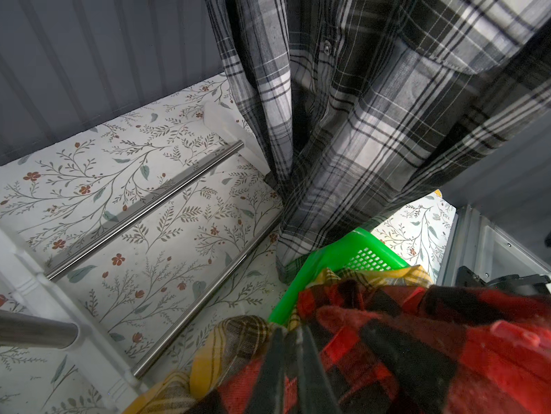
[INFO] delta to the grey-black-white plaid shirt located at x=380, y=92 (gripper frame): right by 0.076 meters; up by 0.080 meters; forward by 0.149 meters
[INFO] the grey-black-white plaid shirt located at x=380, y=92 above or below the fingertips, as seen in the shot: above
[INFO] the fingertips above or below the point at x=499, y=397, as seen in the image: above
